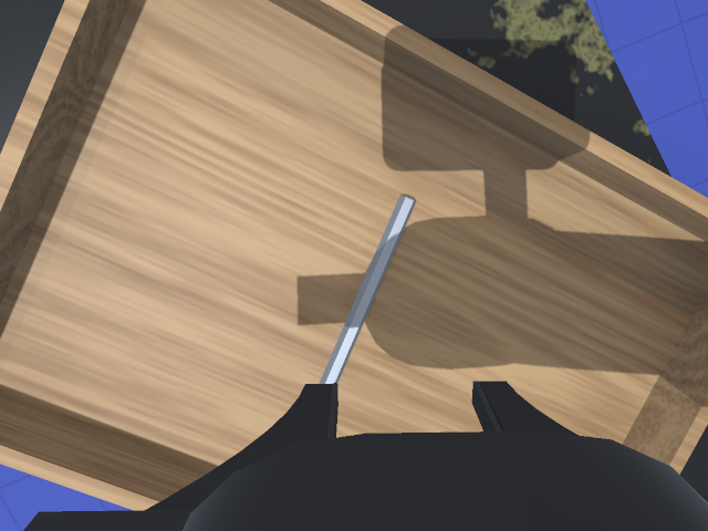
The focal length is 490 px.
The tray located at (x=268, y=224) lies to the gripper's left.
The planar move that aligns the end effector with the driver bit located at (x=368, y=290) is 0.7 centimeters left and 0.0 centimeters up.
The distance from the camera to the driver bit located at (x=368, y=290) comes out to 18.2 centimeters.
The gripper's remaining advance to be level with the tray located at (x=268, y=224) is 7.6 centimeters.
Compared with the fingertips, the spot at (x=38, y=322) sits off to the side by 12.5 centimeters left.
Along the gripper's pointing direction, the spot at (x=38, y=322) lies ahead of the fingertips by 6.1 centimeters.
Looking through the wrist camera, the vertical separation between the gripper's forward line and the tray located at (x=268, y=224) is 2.4 centimeters up.
